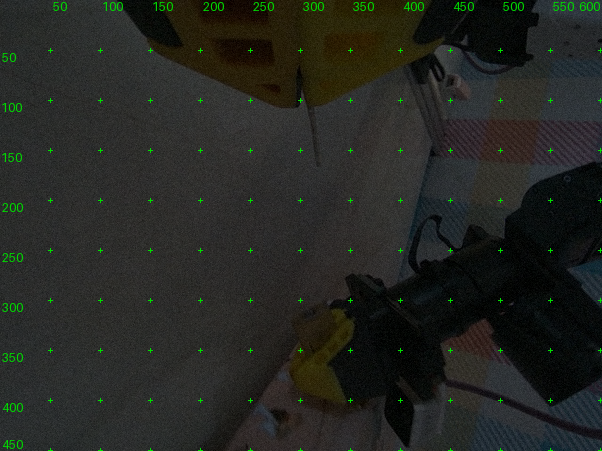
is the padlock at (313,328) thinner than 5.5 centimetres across yes
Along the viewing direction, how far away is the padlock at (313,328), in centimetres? I'd estimate 26.5 centimetres.
